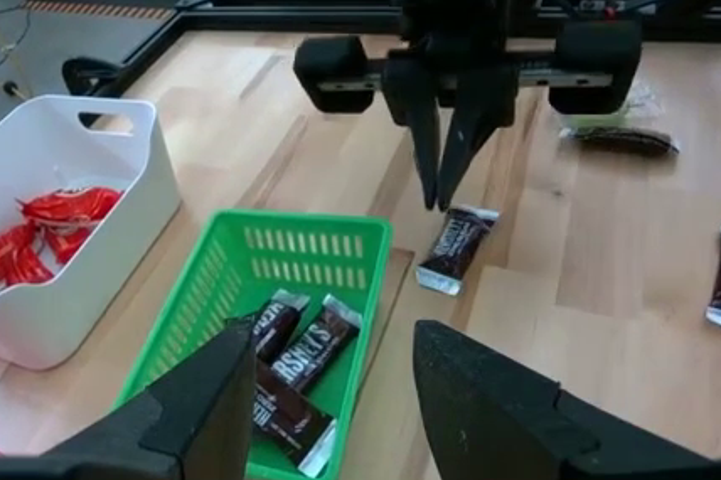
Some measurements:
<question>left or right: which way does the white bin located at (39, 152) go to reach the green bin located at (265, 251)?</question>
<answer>right</answer>
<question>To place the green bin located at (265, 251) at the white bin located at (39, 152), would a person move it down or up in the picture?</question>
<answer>up</answer>
